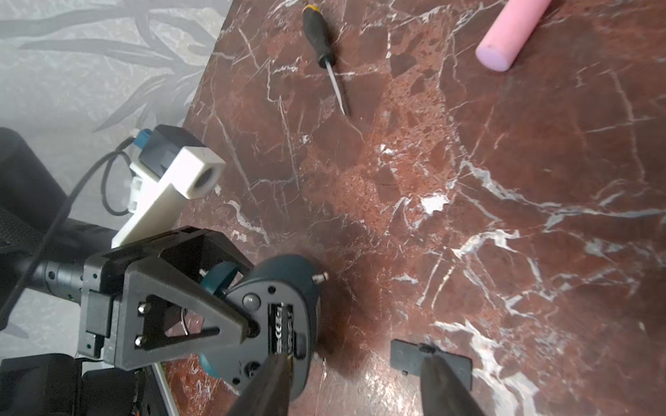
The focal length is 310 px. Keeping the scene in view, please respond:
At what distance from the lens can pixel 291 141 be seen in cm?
35.9

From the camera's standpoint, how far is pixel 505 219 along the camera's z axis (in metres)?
0.19

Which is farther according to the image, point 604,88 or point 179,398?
point 179,398

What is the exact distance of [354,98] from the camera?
1.000 ft

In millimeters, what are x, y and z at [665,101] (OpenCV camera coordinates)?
(176, -52, 148)

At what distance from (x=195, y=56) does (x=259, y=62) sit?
0.26 metres

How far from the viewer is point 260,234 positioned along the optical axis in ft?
1.19

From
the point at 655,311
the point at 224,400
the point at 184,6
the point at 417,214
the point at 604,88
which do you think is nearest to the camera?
the point at 655,311

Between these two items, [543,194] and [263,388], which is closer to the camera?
[263,388]

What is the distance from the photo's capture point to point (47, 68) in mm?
521

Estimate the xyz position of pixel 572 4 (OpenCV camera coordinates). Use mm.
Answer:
(158, -125, 185)

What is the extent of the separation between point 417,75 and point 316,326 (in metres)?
0.21

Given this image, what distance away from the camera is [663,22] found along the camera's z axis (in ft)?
0.50

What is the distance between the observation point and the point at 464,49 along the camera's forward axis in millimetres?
232

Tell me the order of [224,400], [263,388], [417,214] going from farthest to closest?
[224,400] > [417,214] > [263,388]

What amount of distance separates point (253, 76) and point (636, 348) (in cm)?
48.3

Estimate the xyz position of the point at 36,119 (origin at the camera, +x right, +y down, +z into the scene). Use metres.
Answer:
(-0.491, -0.139, 0.536)

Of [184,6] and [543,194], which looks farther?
[184,6]

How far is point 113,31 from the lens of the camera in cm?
55.1

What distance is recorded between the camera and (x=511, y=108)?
199 millimetres

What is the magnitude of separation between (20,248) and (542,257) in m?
0.34

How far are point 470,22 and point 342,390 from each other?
0.29 metres

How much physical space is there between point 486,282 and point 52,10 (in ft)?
2.32
